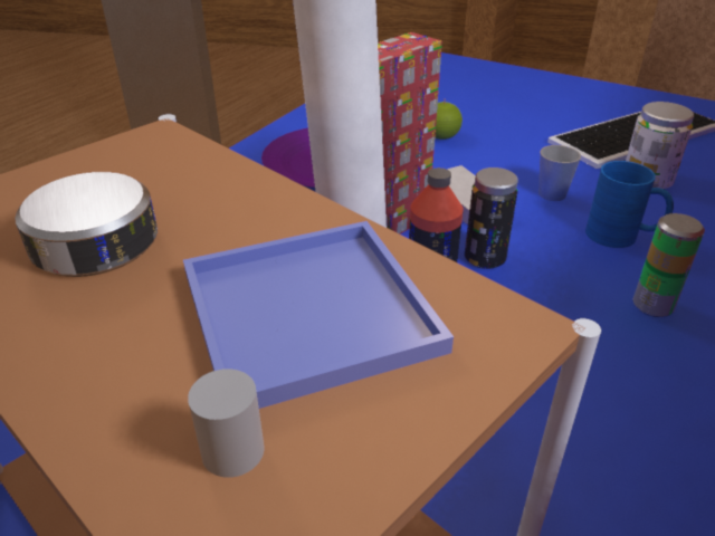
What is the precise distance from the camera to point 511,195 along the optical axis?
2.832 feet

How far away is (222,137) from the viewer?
287.6 cm

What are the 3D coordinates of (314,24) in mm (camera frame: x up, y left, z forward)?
(195, 34, 508)

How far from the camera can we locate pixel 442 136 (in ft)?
4.134

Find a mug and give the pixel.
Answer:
[622, 203]

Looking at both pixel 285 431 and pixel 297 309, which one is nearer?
pixel 285 431

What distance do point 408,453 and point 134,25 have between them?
2.187 metres

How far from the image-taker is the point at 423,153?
960 millimetres

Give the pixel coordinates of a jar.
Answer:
[491,217]

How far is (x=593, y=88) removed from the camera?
1.509 meters

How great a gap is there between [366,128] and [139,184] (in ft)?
0.701

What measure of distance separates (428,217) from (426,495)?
1.846ft

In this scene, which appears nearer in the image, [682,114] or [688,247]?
[688,247]

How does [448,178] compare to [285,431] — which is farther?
[448,178]

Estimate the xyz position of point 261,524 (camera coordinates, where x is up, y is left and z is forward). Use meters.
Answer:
(-0.109, 0.041, 0.271)

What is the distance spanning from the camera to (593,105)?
4.683 feet

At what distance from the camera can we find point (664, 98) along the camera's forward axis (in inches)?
57.39

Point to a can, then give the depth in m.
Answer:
[668,264], 0.793 m

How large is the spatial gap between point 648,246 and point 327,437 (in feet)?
2.704

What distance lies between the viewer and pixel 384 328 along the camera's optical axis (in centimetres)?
36.6
